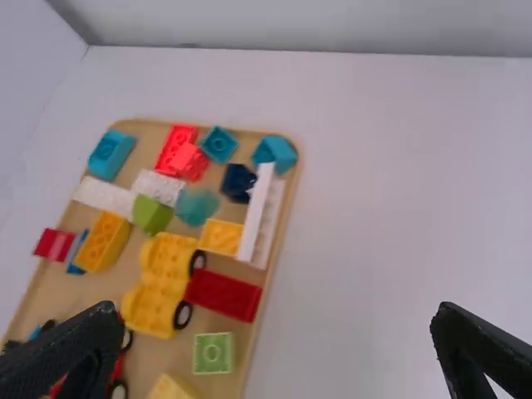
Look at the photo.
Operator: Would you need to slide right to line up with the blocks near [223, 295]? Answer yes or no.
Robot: No
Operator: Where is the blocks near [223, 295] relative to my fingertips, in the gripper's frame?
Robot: Left: 4.6 cm, down: 13.1 cm and forward: 15.6 cm
